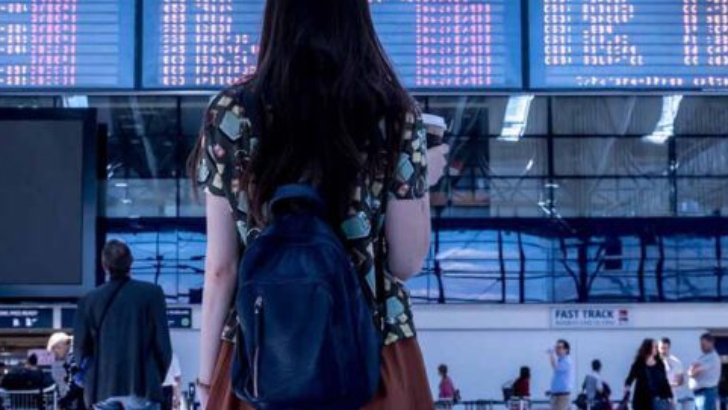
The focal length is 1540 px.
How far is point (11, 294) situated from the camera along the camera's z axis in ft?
52.9

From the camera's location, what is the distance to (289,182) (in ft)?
8.72

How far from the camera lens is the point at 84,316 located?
8080mm

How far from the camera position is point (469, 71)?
1371 centimetres

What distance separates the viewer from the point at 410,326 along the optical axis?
107 inches

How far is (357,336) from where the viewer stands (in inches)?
97.1

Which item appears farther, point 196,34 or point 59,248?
point 59,248

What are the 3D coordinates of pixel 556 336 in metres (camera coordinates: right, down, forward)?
(3.71, 2.54, 29.90)

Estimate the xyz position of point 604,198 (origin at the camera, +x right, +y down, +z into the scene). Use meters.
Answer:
(5.02, -0.13, 32.25)

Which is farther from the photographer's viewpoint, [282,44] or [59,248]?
[59,248]

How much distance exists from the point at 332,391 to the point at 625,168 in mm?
30591

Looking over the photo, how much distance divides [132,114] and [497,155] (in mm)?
7553

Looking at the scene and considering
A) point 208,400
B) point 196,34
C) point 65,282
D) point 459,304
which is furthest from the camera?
point 459,304

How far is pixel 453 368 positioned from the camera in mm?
29642

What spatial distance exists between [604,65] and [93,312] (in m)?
6.90

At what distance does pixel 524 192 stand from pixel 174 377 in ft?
60.2

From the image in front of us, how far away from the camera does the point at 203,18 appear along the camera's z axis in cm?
1360

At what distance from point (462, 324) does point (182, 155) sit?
21.4ft

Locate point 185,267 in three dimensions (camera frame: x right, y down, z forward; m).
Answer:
(-3.58, 1.24, 30.83)

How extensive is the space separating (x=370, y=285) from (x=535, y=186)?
29.6 metres

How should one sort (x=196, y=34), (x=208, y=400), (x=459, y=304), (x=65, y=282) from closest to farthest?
1. (x=208, y=400)
2. (x=196, y=34)
3. (x=65, y=282)
4. (x=459, y=304)

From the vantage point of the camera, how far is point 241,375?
250 cm

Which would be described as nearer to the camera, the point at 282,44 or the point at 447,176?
the point at 282,44
